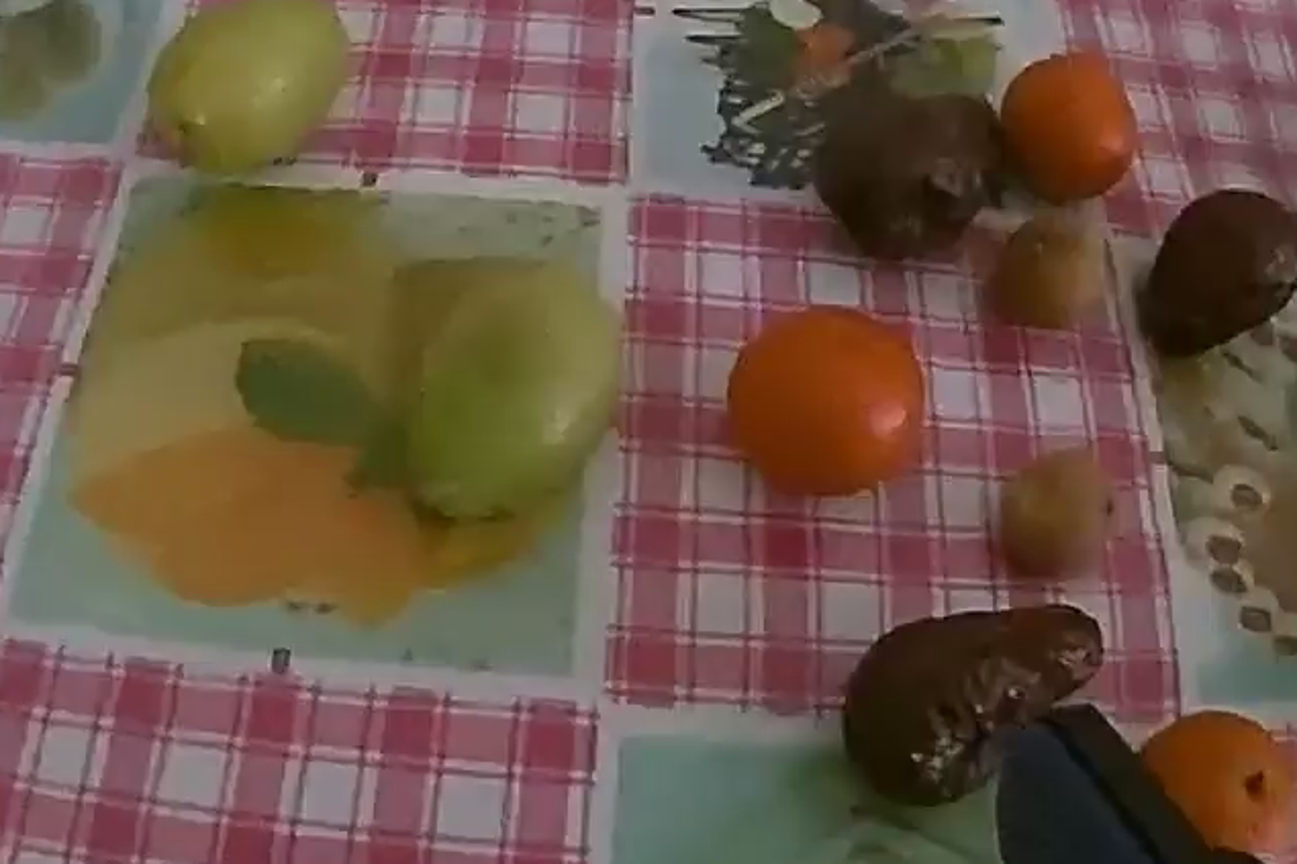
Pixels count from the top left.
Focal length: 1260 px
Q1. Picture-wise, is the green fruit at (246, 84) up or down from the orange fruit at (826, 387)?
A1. up

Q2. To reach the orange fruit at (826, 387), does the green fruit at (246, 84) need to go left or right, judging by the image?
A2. right

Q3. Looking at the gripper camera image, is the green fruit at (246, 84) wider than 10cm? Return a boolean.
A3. False

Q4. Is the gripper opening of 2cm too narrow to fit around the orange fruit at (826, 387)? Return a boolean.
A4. True

